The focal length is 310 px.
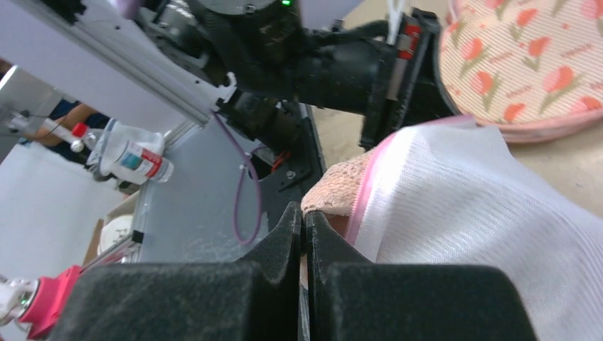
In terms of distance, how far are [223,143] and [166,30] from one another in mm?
481

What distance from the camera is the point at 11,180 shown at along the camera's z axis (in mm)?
2210

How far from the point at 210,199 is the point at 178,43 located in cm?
43.9

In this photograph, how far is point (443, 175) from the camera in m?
0.122

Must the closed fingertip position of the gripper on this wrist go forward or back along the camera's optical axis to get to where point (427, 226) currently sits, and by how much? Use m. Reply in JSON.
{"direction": "back", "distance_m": 0.023}

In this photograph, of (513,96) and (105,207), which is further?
(105,207)

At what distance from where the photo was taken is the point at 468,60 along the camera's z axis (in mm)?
352

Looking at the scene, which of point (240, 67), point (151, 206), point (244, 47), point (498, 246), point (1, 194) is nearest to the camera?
point (498, 246)

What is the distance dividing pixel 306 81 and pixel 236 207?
1.268 feet

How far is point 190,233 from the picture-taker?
621mm

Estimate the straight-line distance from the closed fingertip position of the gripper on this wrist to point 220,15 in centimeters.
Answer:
11.7

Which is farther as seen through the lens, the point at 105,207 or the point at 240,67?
the point at 105,207

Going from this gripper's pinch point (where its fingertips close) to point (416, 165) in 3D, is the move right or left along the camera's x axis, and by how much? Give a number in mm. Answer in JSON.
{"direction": "right", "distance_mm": 45}

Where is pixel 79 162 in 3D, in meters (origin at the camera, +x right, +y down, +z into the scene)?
(-1.218, -0.072, 1.636)

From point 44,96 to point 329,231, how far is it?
1.273m

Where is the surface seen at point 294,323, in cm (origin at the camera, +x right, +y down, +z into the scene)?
(-0.3, 3.1, 6.5)

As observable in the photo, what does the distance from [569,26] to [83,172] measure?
3.275 m

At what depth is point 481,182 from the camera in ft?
0.399

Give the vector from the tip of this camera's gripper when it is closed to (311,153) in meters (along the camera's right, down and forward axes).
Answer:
(0.009, -0.050, 0.344)

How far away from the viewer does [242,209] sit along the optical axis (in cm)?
55.4

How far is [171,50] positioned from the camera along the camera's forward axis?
0.243 meters

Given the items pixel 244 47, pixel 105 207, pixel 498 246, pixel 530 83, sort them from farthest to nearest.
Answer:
pixel 105 207, pixel 530 83, pixel 244 47, pixel 498 246

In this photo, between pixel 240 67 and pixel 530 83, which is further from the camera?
pixel 530 83

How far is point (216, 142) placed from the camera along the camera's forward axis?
0.726m

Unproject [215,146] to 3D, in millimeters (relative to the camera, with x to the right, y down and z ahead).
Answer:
(-213, -68, 720)

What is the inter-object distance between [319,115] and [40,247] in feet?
8.395

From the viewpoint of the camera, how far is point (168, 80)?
28.42 inches
